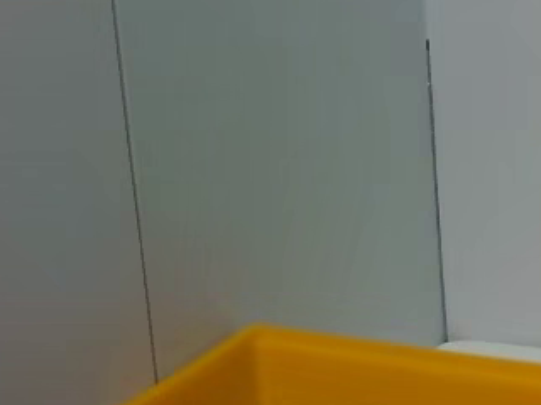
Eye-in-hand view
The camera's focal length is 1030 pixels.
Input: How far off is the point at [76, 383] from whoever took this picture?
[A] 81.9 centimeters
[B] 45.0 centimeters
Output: [B]
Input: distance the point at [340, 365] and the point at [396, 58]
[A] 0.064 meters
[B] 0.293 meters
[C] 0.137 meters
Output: [B]
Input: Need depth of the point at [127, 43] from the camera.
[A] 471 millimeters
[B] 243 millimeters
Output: [A]
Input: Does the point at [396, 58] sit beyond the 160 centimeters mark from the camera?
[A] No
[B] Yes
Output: [A]
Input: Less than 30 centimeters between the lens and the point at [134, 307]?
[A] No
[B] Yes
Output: [A]
